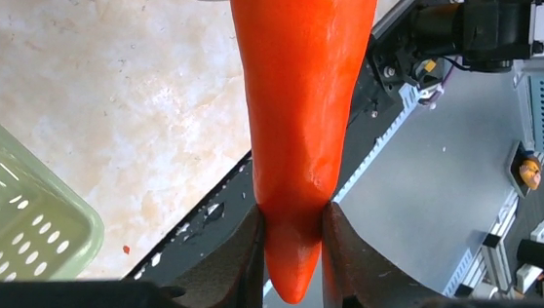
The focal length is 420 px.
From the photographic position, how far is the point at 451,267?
2.343 feet

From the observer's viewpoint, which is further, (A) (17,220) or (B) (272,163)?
(A) (17,220)

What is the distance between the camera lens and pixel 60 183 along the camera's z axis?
21.4 cm

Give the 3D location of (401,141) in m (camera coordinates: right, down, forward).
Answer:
(0.172, -0.016, 0.550)

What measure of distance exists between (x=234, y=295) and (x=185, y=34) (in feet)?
0.96

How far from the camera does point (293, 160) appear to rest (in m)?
0.12

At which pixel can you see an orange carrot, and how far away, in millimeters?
(305, 70), 106 millimeters

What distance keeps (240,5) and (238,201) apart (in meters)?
0.30

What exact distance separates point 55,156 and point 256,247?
0.23 meters

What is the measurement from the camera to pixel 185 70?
0.34 meters

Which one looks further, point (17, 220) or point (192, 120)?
point (192, 120)

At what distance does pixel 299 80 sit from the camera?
0.11 m

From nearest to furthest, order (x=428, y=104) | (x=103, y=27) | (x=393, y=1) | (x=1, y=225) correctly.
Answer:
1. (x=1, y=225)
2. (x=103, y=27)
3. (x=393, y=1)
4. (x=428, y=104)

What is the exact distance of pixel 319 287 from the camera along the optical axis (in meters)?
0.48

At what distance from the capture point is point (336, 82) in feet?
0.36

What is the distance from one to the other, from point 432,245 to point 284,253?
577mm

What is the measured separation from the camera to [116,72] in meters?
0.31

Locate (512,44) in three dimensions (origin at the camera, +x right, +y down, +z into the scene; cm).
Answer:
(24.3, -11.1, 41.0)
